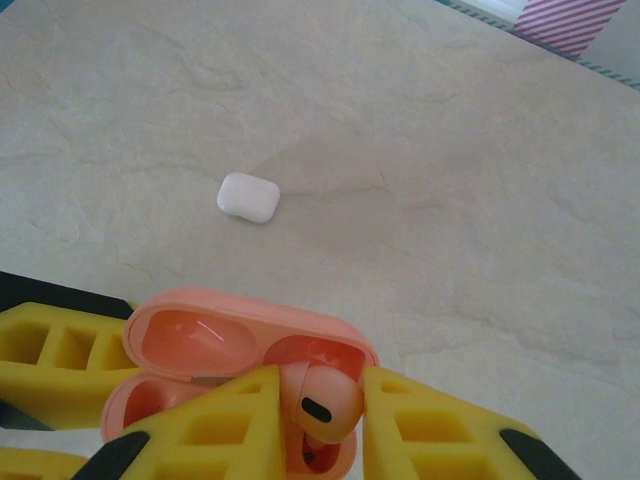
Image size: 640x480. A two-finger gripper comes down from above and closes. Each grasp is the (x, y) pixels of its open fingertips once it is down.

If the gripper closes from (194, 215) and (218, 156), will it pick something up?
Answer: No

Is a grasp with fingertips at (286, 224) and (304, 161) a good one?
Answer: No

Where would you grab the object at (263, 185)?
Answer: [[238, 228], [261, 174]]

